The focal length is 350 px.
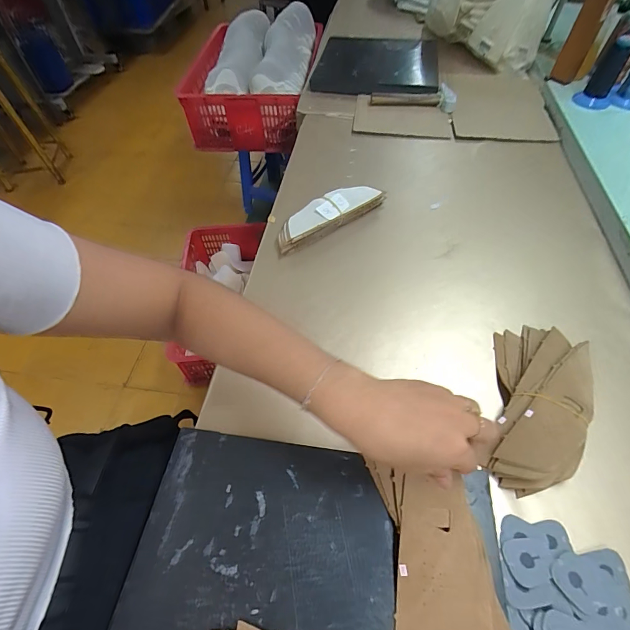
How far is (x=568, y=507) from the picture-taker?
32.8 cm

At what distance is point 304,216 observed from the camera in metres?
0.540

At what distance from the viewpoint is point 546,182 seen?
0.636m

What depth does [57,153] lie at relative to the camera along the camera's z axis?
6.371ft

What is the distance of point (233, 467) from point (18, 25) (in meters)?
2.821

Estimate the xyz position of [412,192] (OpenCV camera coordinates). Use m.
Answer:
(0.170, -0.214, 0.614)

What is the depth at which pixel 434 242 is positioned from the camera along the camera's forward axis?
0.539 metres

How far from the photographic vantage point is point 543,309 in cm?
46.1

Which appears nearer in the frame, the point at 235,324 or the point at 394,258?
the point at 235,324

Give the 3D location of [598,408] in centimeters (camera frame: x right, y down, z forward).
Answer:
(30.4, 10.1, 37.7)

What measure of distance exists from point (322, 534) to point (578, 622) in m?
0.210

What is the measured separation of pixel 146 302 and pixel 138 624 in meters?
0.252

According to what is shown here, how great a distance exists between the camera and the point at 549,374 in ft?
1.237

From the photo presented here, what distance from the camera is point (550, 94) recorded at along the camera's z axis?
2.507 ft

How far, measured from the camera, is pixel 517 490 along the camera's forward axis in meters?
0.338

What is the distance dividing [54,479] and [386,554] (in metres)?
0.263

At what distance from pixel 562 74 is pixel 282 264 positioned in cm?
79.1

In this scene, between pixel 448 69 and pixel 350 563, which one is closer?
pixel 350 563

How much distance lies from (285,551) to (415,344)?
261 mm

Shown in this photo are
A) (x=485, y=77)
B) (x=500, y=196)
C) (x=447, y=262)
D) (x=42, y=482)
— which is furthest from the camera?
(x=485, y=77)

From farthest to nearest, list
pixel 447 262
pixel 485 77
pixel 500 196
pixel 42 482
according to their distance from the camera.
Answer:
pixel 485 77, pixel 500 196, pixel 447 262, pixel 42 482

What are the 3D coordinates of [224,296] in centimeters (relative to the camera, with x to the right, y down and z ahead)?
(-8.5, -1.7, 33.0)

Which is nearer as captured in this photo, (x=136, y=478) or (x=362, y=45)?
(x=136, y=478)
